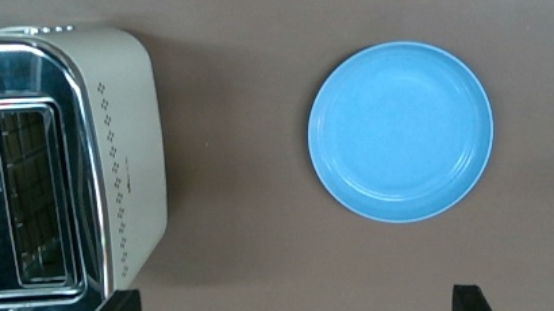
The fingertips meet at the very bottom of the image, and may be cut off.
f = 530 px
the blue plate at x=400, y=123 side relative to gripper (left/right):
right
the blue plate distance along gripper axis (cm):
41.1
